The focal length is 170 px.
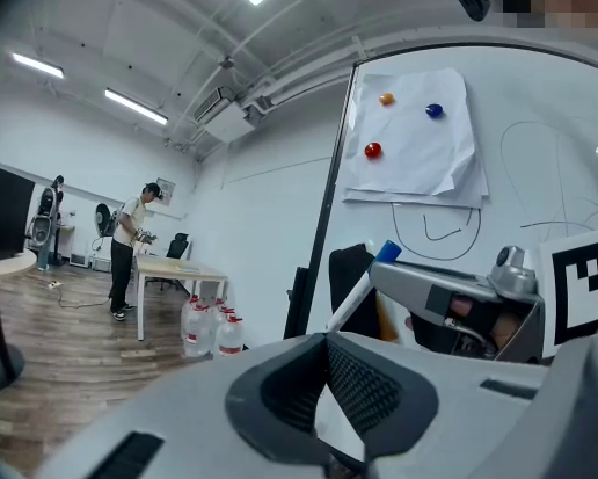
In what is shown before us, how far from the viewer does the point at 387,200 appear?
0.776 feet

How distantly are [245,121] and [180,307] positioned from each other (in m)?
3.00

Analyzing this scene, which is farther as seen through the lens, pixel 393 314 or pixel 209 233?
pixel 209 233

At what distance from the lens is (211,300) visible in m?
1.93

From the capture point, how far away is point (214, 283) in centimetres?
215.5

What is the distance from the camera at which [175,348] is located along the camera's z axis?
1.47 m

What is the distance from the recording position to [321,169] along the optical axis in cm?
154.6

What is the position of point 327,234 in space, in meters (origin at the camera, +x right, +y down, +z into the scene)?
(0.048, -0.008, 0.295)

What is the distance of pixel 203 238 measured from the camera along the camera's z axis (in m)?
2.90

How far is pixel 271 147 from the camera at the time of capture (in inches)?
85.44

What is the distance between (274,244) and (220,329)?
37.45 inches

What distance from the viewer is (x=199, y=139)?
10.959 ft

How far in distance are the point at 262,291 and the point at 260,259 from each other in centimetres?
33.5

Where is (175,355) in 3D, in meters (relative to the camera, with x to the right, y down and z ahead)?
(-1.251, 1.113, 1.361)

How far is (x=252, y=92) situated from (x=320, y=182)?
1744 mm

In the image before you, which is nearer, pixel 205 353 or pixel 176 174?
pixel 205 353

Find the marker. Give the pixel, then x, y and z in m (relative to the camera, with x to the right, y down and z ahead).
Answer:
(381, 258), at (0.076, 0.017, 0.149)
